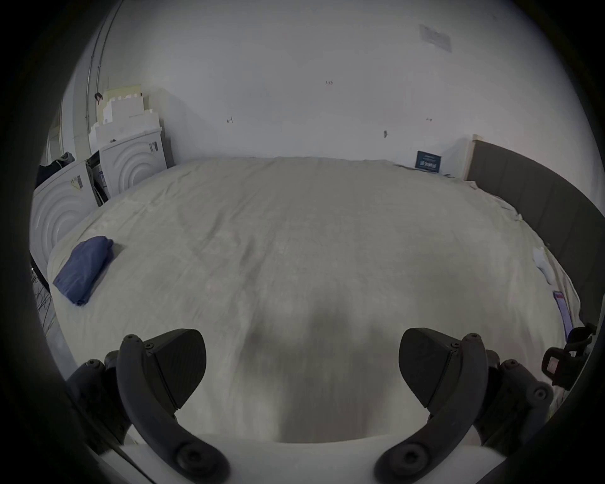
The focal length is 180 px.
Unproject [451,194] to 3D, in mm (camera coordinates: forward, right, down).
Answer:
(494, 544, -176)

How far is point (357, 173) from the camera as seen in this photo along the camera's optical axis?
2.025 feet

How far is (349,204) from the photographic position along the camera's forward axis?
0.39 meters

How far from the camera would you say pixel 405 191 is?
0.48 m

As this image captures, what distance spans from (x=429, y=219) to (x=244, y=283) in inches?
16.00

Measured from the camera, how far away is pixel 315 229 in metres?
0.32

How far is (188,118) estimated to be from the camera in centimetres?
93.2

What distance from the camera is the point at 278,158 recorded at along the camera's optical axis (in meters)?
0.88

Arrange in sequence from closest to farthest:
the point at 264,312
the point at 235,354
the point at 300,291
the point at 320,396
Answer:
the point at 320,396 → the point at 235,354 → the point at 264,312 → the point at 300,291

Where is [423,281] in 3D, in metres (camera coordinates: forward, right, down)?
(0.219, 0.175, 0.056)

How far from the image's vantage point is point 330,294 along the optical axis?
21.0 cm

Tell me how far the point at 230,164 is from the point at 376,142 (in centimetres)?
81.7

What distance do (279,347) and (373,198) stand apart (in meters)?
0.41

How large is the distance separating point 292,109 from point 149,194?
2.852 feet

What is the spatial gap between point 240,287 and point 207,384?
0.411 feet

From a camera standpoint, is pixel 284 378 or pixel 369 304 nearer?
pixel 284 378

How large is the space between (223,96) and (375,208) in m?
1.20

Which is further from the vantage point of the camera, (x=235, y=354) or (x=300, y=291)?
(x=300, y=291)

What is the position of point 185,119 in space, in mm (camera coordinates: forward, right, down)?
(935, -884, -927)

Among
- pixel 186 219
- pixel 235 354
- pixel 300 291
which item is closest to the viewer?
pixel 235 354

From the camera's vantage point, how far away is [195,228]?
320 millimetres

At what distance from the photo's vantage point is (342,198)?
423mm

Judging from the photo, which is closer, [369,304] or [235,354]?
[235,354]
